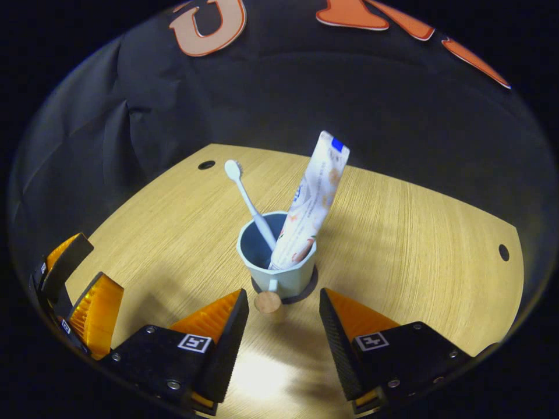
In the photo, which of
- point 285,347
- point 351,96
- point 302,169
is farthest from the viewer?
point 302,169

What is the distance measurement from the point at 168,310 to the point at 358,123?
54.9cm

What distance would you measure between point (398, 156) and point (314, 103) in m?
0.235

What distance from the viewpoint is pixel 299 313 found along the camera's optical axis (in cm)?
21.6

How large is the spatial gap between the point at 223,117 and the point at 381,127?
44.3cm

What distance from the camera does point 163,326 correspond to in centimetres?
19.7

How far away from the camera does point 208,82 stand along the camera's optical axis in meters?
0.400

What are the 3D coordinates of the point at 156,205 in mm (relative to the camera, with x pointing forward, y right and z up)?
(425, -330, 14)

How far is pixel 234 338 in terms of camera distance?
0.281 ft

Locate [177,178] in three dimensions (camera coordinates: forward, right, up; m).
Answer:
(0.518, -0.319, 0.113)

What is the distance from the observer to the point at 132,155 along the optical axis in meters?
0.568

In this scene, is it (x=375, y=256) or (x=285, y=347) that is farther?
(x=375, y=256)

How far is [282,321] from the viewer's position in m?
0.208

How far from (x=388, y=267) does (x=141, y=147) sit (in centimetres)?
91.5

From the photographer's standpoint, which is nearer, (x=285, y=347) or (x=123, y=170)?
(x=285, y=347)

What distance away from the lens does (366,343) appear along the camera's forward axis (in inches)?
2.22

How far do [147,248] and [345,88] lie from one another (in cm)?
57.0

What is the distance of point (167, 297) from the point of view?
0.781 feet

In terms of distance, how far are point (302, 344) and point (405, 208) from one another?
0.358 meters

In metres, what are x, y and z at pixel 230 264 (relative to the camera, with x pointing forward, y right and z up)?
(0.286, -0.080, -0.102)

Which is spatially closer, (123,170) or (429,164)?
(429,164)

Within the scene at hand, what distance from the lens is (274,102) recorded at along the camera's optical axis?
0.392 metres

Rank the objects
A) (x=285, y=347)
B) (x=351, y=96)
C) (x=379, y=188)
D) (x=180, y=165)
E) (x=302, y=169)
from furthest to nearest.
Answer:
1. (x=180, y=165)
2. (x=302, y=169)
3. (x=379, y=188)
4. (x=351, y=96)
5. (x=285, y=347)
